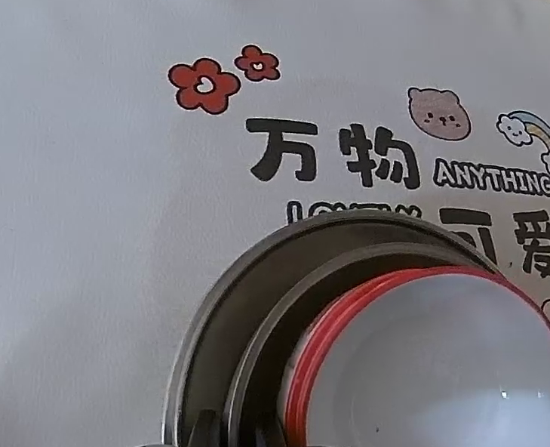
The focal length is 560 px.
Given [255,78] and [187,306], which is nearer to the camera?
[187,306]

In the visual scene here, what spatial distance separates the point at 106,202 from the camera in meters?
0.218

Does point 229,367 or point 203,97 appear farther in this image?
point 203,97

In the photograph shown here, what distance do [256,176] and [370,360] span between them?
0.111 meters

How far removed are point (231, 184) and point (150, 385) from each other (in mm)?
90

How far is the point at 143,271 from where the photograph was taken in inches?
8.32

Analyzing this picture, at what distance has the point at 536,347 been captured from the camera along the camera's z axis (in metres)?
0.158

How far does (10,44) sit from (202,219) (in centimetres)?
12.4

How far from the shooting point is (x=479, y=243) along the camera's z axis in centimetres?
26.7

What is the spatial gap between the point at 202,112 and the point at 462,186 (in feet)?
0.442

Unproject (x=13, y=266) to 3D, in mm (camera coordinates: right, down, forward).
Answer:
(-99, 15, 197)

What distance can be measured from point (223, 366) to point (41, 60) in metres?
0.166

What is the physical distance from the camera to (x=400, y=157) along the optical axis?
0.893 ft

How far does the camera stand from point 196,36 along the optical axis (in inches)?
10.36

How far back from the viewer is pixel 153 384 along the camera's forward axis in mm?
195

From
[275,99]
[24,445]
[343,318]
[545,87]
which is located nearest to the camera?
[343,318]

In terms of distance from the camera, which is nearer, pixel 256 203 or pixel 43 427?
pixel 43 427

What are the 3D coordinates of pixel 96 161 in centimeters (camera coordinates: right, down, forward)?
(-7.3, -2.6, 22.3)

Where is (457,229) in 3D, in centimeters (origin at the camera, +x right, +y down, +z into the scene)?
(8.9, 0.1, 26.6)

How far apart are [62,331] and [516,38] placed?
331 millimetres

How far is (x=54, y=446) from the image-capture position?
0.176 m

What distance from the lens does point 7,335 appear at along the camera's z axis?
0.609 feet

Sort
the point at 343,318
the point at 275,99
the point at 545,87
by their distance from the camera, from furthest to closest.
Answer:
the point at 545,87 → the point at 275,99 → the point at 343,318
